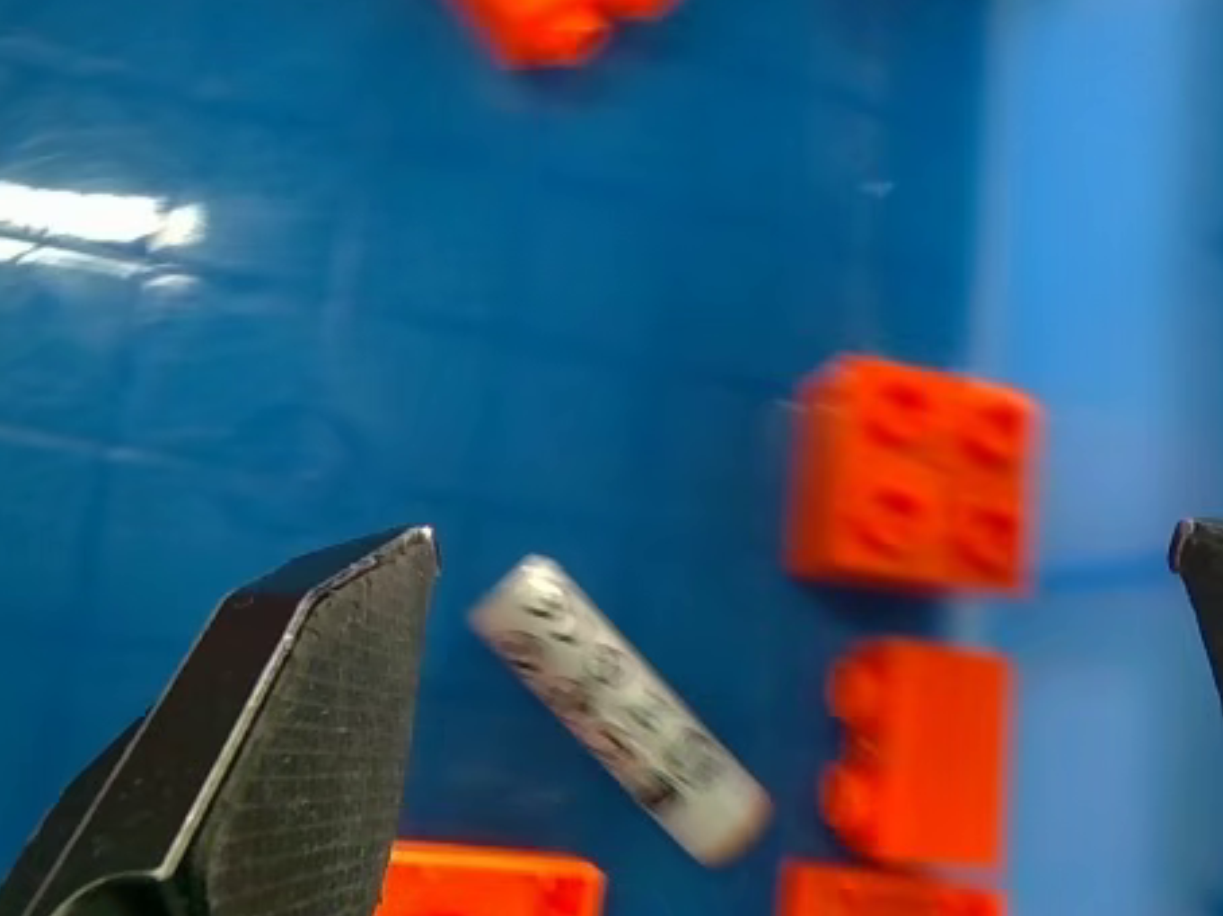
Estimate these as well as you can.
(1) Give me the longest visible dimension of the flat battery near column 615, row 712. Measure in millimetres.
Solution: 48 millimetres.
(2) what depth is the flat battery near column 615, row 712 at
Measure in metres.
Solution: 0.139 metres.
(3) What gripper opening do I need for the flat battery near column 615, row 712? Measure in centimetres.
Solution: 1.3 centimetres.
